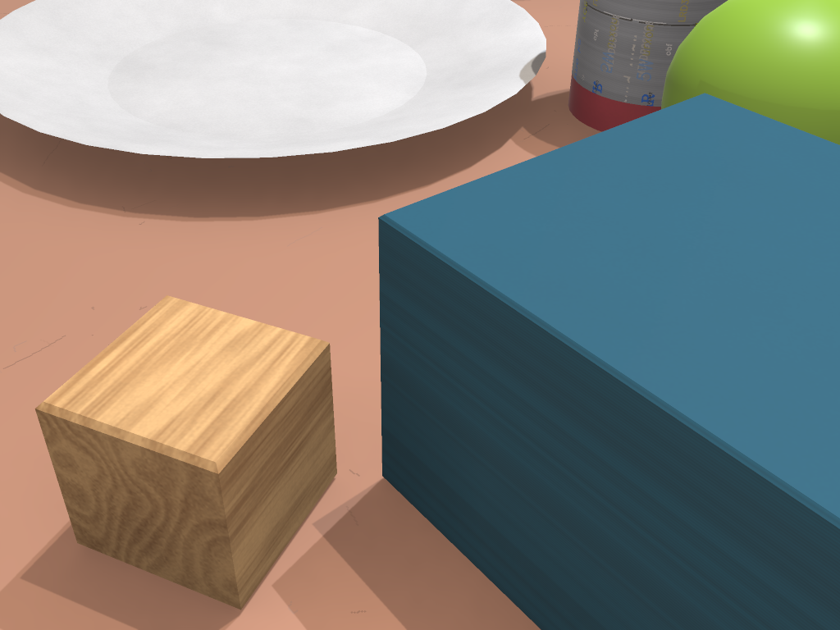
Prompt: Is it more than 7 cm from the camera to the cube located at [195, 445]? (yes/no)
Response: yes

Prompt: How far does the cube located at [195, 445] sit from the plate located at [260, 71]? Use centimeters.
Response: 28.7 cm

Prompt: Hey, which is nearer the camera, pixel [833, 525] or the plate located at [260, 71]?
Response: pixel [833, 525]

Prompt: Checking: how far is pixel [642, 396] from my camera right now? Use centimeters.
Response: 13.6 cm

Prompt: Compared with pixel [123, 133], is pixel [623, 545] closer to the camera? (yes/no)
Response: yes

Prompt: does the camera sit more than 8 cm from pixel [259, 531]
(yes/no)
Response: yes

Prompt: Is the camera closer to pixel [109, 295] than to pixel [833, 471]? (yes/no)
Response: no

